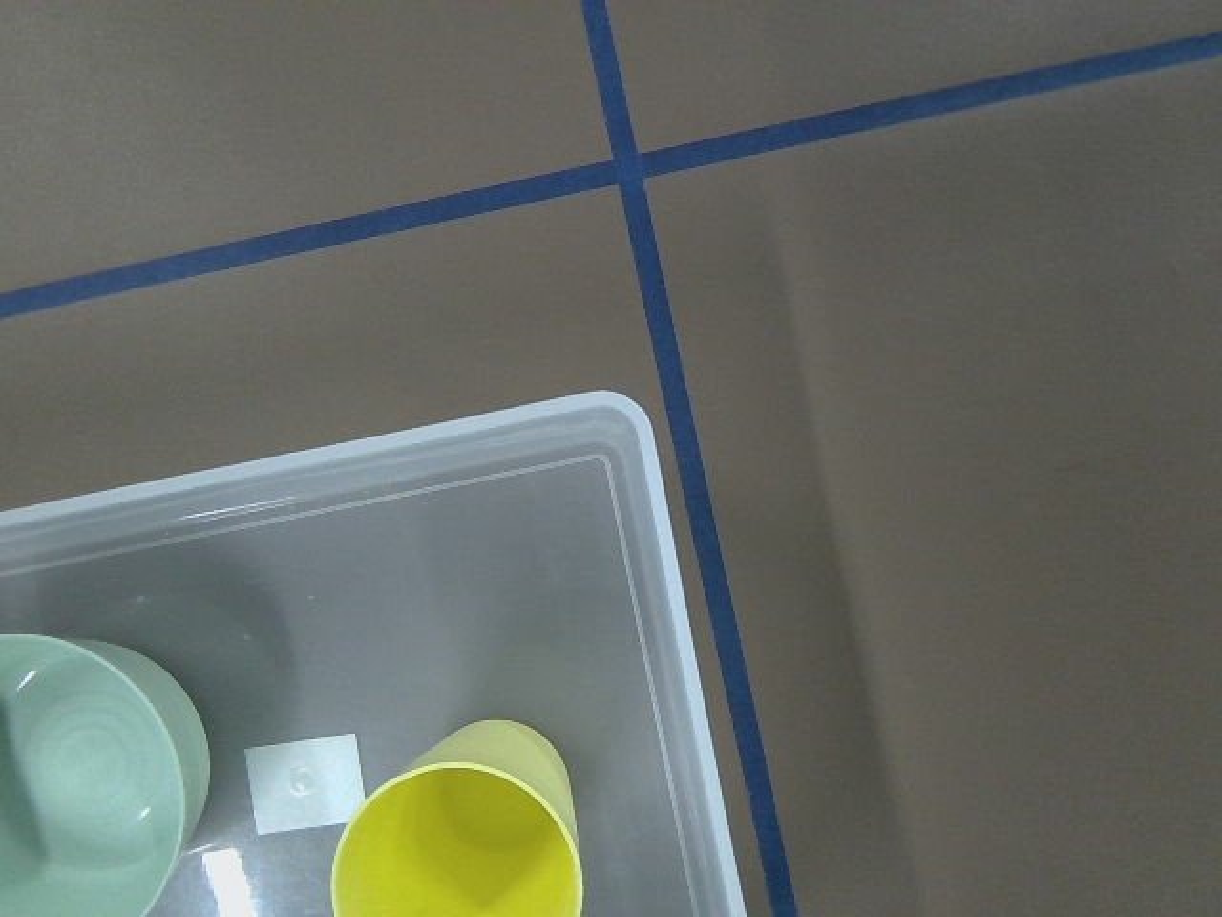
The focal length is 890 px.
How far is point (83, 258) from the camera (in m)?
0.35
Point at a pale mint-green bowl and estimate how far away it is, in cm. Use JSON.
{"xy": [86, 776], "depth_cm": 35.2}
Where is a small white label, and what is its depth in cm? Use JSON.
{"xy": [302, 784], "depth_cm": 35.1}
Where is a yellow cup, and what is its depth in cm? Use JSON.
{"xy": [459, 845], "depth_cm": 33.8}
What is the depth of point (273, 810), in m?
0.35
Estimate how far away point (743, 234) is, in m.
0.35
